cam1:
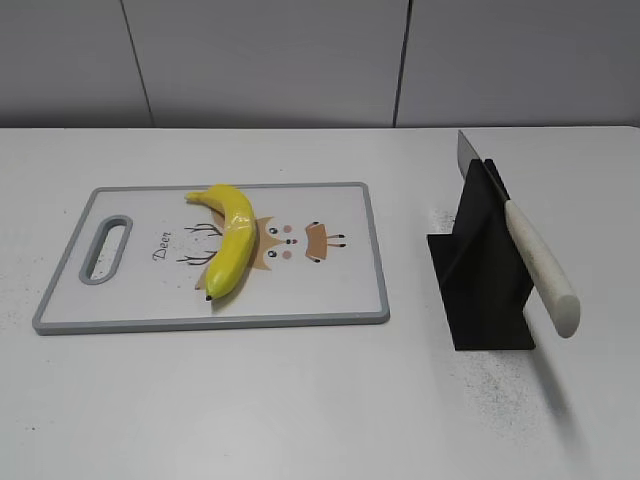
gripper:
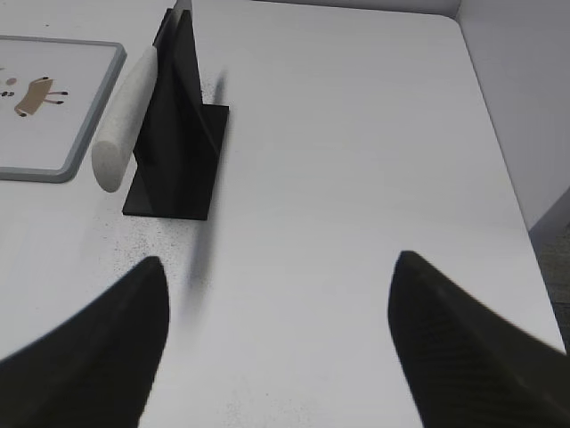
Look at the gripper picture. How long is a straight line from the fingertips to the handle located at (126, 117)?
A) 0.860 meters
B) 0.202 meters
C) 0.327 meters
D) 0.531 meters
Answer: B)
